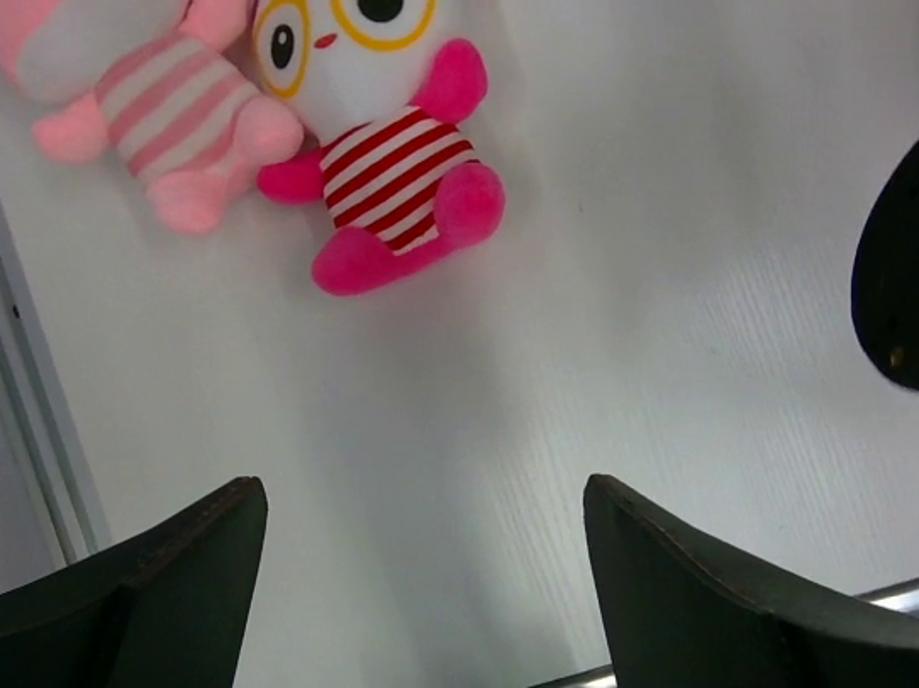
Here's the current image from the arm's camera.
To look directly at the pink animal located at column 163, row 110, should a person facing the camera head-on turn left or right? right
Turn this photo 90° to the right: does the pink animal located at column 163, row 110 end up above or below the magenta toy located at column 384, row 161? above
